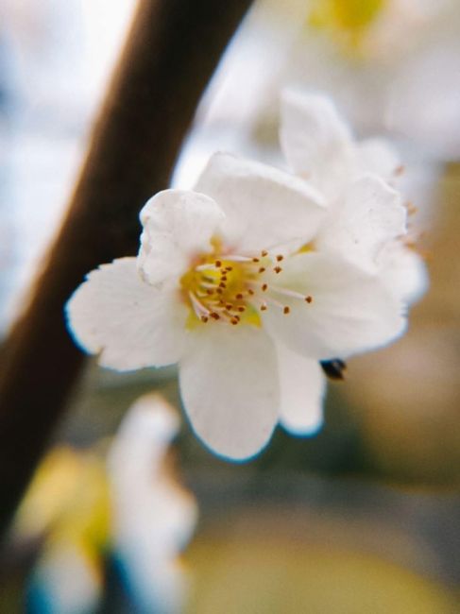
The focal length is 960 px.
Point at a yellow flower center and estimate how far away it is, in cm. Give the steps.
Location: (233, 288)
Opposite edges: (181, 291), (310, 296)
Apparent size = sqrt((310 - 181)^2 + (296 - 291)^2) = 129 px
Actual size: about 1.1 cm
Depth = focal length * actual size / apparent size = 960 * 1.1 / 129 = 8.2 cm
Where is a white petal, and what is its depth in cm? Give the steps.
Location: (333, 308)
Opposite edges: (271, 293), (403, 321)
Apparent size = sqrt((403 - 271)^2 + (321 - 293)^2) = 135 px
Actual size: about 1.1 cm
Depth = focal length * actual size / apparent size = 960 * 1.1 / 135 = 7.8 cm
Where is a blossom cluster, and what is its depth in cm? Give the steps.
Location: (260, 281)
Opposite edges: (115, 368), (396, 159)
Apparent size = sqrt((396 - 115)^2 + (368 - 159)^2) = 350 px
Actual size: about 2.8 cm
Depth = focal length * actual size / apparent size = 960 * 2.8 / 350 = 7.7 cm
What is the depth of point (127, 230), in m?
0.076
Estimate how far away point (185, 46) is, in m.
0.072
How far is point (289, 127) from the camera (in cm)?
8.4
